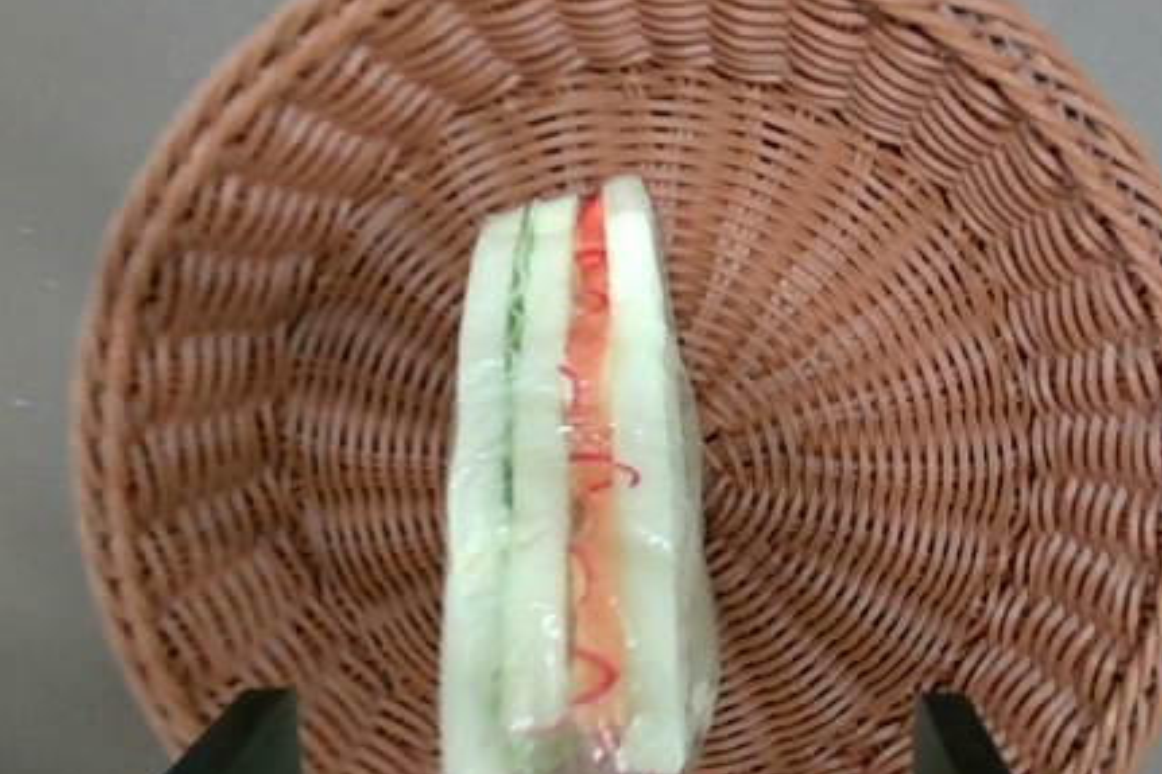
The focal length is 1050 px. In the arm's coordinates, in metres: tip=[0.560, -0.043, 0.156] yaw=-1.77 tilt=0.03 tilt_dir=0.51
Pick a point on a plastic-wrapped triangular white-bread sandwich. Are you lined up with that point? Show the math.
Plastic-wrapped triangular white-bread sandwich: at (575, 538)
Spot straight below the gripper: (633, 604)
Gap right in the image ≈ -0.012 m
Gap up in the image ≈ 0.011 m
Image right, in the arm's axes = (cos(yaw), sin(yaw)) = (cos(-1.77), sin(-1.77)) = (-0.198, -0.980)
Image up, in the arm's axes = (-sin(yaw), cos(yaw)) = (0.980, -0.198)
Move = gap right × image right + gap up × image up = -0.012 × (-0.198, -0.980) + 0.011 × (0.980, -0.198) = (0.013, 0.010) m
New position = tip + move = (0.560, -0.043) + (0.013, 0.010) = (0.573, -0.033) m
Distance to move = √(0.013² + 0.010²) = 0.016 m
Lined up (within 0.02 m)? 0.016 < 0.02, so yes
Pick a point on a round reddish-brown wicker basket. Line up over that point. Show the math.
Round reddish-brown wicker basket: at (982, 387)
Spot straight below the gripper: (633, 604)
Gap right in the image ≈ 0.093 m
Gap up in the image ≈ 0.027 m
Image right, in the arm's axes = (cos(yaw), sin(yaw)) = (cos(-1.77), sin(-1.77)) = (-0.198, -0.980)
Image up, in the arm's axes = (-sin(yaw), cos(yaw)) = (0.980, -0.198)
Move = gap right × image right + gap up × image up = 0.093 × (-0.198, -0.980) + 0.027 × (0.980, -0.198) = (0.008, -0.096) m
New position = tip + move = (0.560, -0.043) + (0.008, -0.096) = (0.568, -0.139) m
Distance to move = √(0.008² + (-0.096)²) = 0.096 m
Already lined up (within 0.02 m)? 0.096 ≥ 0.02, so no
